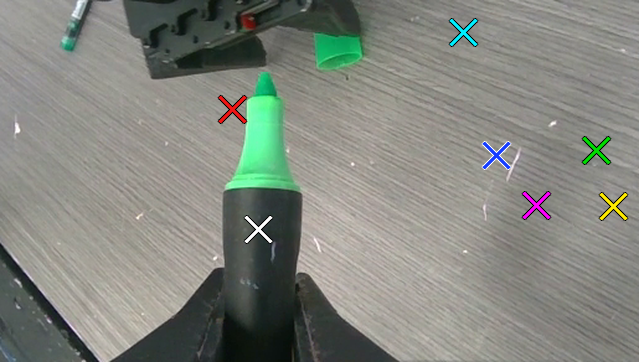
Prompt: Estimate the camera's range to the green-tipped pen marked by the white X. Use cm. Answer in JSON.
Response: {"answer_cm": 10.6}

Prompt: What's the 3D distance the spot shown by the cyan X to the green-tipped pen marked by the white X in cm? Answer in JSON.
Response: {"answer_cm": 22.3}

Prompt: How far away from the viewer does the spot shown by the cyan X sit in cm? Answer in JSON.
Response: {"answer_cm": 29.3}

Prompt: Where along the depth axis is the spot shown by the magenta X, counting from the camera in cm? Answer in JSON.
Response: {"answer_cm": 26.4}

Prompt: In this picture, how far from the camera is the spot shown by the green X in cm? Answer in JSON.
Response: {"answer_cm": 25.6}

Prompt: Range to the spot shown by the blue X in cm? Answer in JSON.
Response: {"answer_cm": 27.6}

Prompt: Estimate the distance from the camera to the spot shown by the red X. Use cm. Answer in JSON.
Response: {"answer_cm": 35.9}

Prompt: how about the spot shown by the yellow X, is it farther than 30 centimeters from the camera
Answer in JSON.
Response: {"answer": false}

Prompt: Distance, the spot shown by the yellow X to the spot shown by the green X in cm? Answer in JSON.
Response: {"answer_cm": 2.6}

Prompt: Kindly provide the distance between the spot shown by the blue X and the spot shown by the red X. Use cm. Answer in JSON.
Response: {"answer_cm": 17.1}

